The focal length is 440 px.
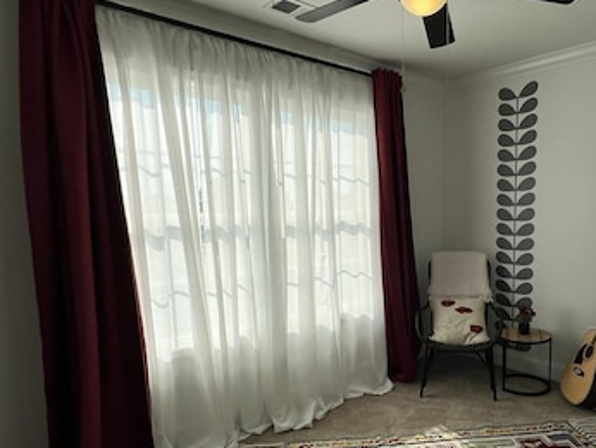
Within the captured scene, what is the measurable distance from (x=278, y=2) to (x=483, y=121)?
189 cm

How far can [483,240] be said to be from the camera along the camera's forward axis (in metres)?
3.48

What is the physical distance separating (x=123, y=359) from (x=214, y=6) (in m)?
1.85

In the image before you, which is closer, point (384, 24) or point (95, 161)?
point (95, 161)

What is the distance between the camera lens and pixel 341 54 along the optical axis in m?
3.14

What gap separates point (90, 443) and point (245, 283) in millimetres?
1036

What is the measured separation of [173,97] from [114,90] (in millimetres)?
251

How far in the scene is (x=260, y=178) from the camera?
2707 millimetres

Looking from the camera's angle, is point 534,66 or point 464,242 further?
point 464,242

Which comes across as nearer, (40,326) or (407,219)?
(40,326)

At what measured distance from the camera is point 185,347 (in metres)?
2.49

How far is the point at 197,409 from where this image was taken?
250 centimetres

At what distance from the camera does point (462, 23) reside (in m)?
2.56

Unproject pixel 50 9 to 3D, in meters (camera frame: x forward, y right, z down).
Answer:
(2.17, -0.96, -0.86)

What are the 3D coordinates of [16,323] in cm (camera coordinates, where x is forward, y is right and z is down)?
(217, -117, 44)

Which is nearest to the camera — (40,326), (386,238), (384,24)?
(40,326)

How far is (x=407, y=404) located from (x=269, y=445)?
3.11 ft

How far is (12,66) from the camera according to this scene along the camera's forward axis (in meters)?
2.21

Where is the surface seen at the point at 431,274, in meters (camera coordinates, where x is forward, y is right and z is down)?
(3.34, 1.07, 0.40)

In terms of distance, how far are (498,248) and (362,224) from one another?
1.20 m

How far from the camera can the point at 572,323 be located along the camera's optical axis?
284cm

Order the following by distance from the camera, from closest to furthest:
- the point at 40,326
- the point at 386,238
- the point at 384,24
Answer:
the point at 40,326, the point at 384,24, the point at 386,238

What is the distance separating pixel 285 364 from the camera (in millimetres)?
2755
